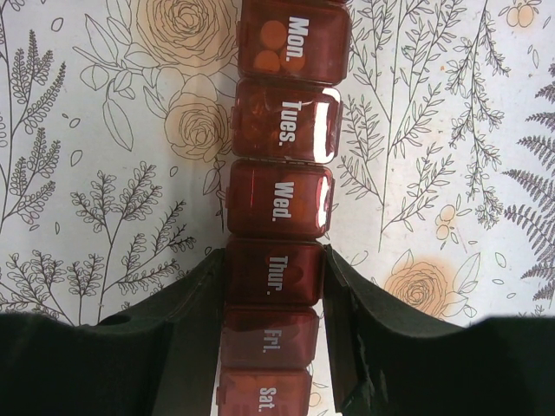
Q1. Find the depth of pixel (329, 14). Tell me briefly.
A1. Pixel (329, 14) sits 116mm from the camera.

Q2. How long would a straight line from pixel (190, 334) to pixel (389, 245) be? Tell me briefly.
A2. Taking depth into account, pixel (190, 334) and pixel (389, 245) are 121mm apart.

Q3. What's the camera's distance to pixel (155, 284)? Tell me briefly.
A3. The range from the camera to pixel (155, 284) is 148mm.

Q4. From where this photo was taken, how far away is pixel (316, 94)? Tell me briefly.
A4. Along the camera's viewing axis, pixel (316, 94) is 122mm out.

